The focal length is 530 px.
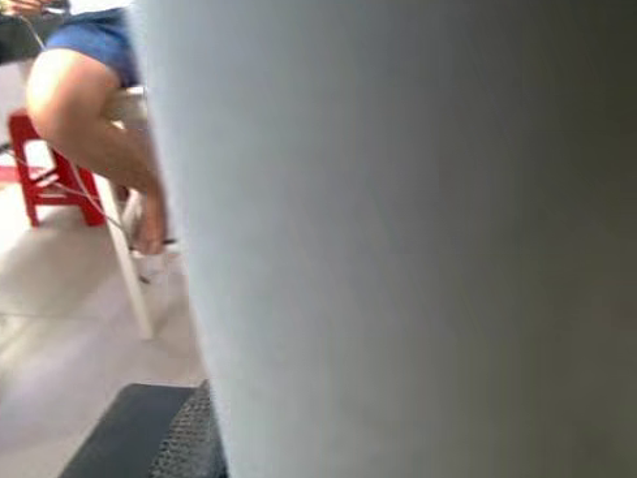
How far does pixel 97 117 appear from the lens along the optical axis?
102.2 cm

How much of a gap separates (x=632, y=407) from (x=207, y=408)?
5.4 centimetres

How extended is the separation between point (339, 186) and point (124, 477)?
53 mm

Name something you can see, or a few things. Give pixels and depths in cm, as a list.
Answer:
- seated person [94,89]: 100.5 cm

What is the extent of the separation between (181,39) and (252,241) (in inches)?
0.74

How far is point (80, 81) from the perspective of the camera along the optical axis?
0.988 m

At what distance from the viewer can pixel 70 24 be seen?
1074 mm

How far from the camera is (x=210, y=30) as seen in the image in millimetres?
44

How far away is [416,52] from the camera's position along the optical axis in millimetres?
42

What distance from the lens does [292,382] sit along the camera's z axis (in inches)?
2.21

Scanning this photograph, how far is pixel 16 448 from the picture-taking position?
1.043 m

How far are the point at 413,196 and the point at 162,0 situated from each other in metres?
0.026

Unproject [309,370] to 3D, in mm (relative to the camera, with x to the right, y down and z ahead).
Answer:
(-1, 14, 55)

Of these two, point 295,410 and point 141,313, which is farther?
point 141,313

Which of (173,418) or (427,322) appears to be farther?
(173,418)

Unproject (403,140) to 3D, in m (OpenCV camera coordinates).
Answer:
(0.007, -0.008, 0.044)

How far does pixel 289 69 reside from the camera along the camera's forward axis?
44mm
